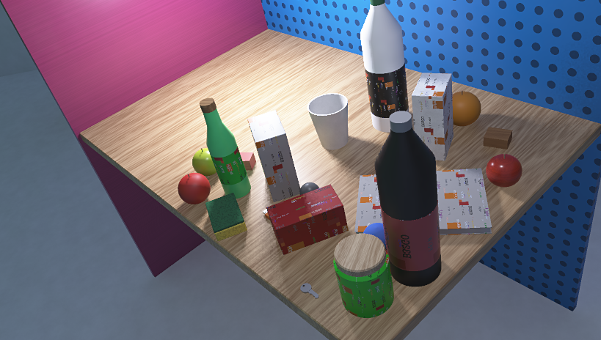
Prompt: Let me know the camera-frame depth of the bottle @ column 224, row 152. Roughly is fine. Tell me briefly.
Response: About 43 in.

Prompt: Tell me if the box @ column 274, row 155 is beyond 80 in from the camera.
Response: no

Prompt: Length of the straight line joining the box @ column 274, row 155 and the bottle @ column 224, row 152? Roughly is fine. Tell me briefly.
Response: Just about 4 in.

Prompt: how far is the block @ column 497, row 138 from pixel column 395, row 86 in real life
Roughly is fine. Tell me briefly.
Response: I get 9 in.

